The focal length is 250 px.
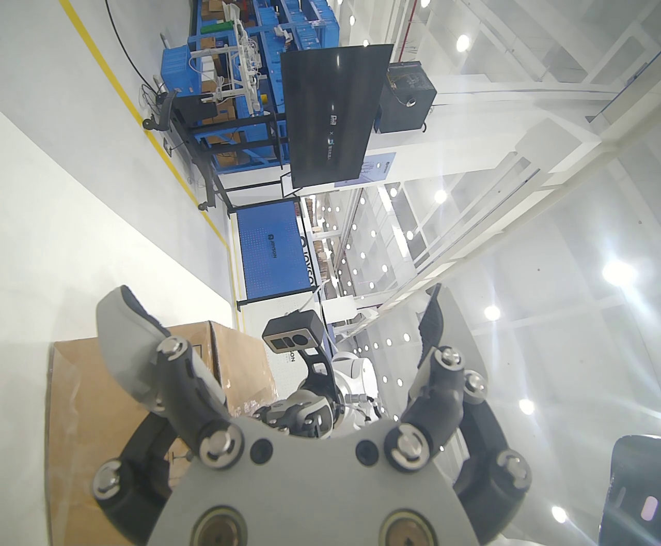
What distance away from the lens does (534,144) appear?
3315mm

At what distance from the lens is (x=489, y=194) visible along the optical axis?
4.13 meters

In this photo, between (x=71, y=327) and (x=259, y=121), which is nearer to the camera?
(x=71, y=327)

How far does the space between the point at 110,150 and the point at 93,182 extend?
0.29 metres

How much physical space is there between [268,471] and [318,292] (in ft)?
10.90

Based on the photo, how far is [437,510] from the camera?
4.8 centimetres

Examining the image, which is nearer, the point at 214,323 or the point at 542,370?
the point at 214,323

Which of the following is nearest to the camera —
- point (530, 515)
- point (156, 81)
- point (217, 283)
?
point (156, 81)

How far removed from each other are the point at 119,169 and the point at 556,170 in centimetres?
511.1

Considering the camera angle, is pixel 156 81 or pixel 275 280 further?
pixel 275 280

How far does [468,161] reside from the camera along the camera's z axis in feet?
11.83

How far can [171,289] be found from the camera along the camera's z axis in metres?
0.49

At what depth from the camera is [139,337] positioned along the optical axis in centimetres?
8.1

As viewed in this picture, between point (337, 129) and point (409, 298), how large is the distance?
4903 millimetres

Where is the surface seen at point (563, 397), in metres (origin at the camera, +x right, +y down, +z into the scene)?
(3.818, 1.845, 3.514)

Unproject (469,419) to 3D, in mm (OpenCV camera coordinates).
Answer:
(47, 43, 73)

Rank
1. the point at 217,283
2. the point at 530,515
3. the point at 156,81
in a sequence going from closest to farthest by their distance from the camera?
1. the point at 156,81
2. the point at 217,283
3. the point at 530,515

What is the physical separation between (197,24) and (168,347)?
5072mm

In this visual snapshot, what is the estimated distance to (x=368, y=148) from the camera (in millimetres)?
3085

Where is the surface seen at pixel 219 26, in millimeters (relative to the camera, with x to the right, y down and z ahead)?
(-1311, -3411, 3126)

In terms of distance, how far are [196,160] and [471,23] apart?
14.854 ft

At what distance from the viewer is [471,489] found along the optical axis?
61 millimetres

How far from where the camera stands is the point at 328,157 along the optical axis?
8.451ft
